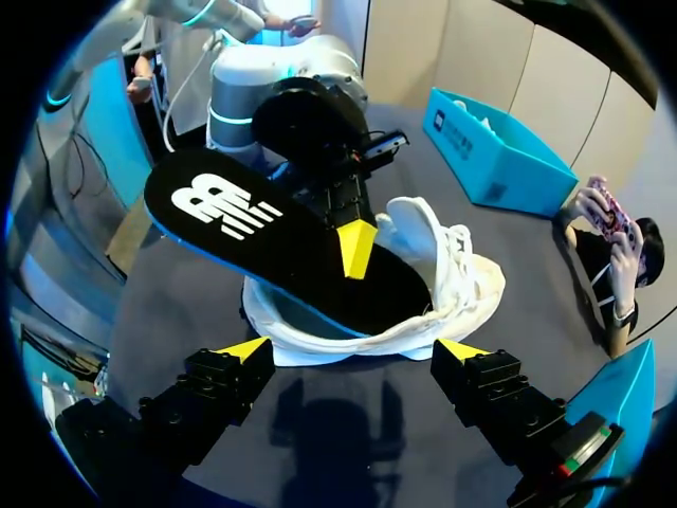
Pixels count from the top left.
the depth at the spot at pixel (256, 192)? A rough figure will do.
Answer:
11 centimetres
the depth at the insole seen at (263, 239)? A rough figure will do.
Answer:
11 centimetres
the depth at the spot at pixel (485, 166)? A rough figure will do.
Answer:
33 centimetres
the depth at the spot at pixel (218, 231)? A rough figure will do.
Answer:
9 centimetres
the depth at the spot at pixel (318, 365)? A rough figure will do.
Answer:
21 centimetres
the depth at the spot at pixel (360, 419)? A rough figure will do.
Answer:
18 centimetres
